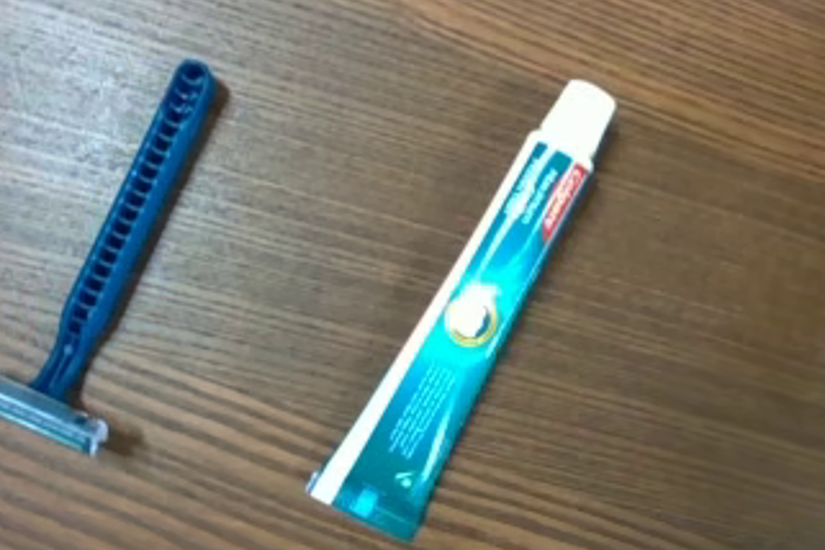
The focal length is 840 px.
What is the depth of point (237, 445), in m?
0.247
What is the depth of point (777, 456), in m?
0.267
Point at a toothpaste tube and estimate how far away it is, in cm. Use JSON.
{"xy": [373, 481], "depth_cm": 24.5}
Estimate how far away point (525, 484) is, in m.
0.257
